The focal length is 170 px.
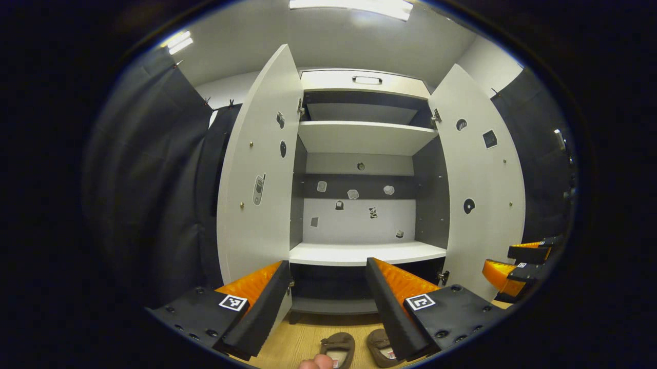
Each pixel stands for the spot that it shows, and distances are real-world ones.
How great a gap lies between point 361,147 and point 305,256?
55.1 centimetres

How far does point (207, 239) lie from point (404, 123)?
1.386 meters

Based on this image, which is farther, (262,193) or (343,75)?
(343,75)

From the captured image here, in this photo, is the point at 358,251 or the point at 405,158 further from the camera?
the point at 405,158

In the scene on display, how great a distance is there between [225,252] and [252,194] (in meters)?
0.113

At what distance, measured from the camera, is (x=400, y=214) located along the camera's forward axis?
713 millimetres

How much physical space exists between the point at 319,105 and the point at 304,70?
0.724 feet

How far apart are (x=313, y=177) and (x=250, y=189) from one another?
1.755ft

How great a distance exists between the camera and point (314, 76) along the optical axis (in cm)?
54.0

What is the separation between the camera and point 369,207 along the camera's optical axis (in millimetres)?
730

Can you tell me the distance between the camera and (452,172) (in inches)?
15.62

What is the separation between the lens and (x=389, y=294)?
0.081 metres

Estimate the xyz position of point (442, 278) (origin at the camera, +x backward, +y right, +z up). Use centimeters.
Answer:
(-35.0, 36.6, -33.2)

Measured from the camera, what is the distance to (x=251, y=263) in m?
0.217

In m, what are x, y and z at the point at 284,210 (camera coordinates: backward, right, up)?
(-0.400, -0.109, -0.067)

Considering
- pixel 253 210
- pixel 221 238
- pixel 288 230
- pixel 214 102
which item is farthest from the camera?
pixel 214 102

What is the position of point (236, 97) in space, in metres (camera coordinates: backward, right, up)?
(-1.101, -0.820, 0.919)

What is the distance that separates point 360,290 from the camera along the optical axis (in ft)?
1.726

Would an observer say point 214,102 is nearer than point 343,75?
No

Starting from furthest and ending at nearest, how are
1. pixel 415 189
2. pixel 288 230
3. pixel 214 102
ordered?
pixel 214 102
pixel 415 189
pixel 288 230

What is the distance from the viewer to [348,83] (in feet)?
1.698

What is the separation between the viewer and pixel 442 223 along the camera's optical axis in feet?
1.477

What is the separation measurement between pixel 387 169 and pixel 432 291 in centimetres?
72.9
